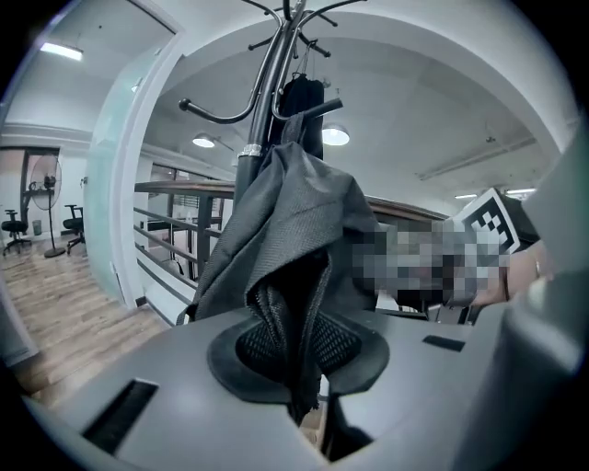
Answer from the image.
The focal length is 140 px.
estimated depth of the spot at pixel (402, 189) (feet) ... 14.0
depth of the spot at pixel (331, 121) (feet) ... 9.0
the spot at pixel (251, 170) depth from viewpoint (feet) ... 0.6
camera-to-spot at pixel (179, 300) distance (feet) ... 2.5
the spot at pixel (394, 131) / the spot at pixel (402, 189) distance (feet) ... 8.4
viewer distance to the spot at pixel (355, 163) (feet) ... 14.0
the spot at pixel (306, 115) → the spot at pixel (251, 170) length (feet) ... 0.4
